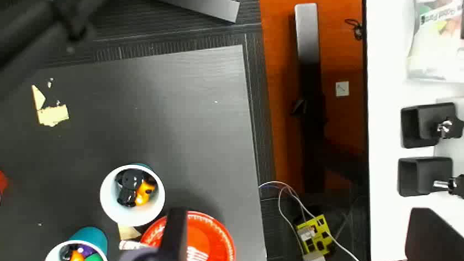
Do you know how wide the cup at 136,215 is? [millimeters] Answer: 105
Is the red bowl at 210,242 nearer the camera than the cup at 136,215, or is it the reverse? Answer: cup
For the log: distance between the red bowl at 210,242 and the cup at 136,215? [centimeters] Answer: 18.1
